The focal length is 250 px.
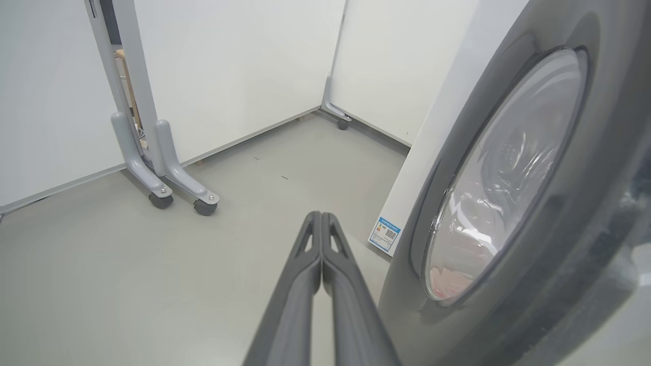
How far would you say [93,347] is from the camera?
36.5cm

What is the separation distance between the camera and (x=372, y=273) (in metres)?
0.620

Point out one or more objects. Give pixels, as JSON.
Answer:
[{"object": "washing machine door", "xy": [610, 152]}]
